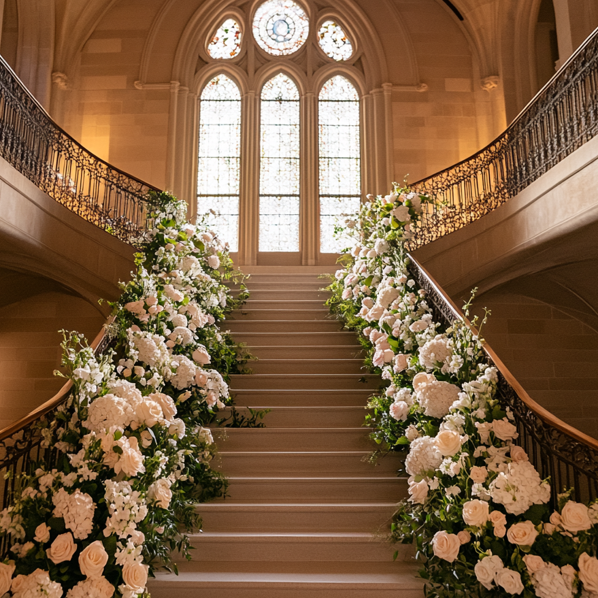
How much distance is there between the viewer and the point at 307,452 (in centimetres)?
448

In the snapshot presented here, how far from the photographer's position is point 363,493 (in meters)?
4.12

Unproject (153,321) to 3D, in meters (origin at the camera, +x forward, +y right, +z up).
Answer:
(4.63, -1.12, -0.17)

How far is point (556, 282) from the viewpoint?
8040mm

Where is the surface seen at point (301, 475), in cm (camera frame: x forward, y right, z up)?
(432, 2, -127)

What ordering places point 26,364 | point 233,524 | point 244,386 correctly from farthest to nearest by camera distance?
point 26,364, point 244,386, point 233,524

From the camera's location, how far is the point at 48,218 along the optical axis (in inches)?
257

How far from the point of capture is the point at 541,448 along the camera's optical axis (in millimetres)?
3241

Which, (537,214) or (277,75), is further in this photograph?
(277,75)

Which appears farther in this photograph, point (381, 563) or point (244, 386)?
point (244, 386)

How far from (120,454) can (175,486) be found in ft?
2.26

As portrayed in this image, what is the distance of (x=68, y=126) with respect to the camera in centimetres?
1103

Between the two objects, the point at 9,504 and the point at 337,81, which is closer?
the point at 9,504

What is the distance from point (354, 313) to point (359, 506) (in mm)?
2886

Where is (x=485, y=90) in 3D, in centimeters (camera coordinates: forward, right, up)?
(1122, 339, 378)

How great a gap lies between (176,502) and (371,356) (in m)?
2.59

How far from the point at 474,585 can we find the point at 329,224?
873cm

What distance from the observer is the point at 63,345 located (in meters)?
3.19

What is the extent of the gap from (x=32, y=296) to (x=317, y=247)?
4954mm

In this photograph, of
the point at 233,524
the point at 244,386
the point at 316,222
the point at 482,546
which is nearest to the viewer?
the point at 482,546

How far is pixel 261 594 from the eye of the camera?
3211 mm

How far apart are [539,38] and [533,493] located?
998 cm

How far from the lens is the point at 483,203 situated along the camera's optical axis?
7.89 meters
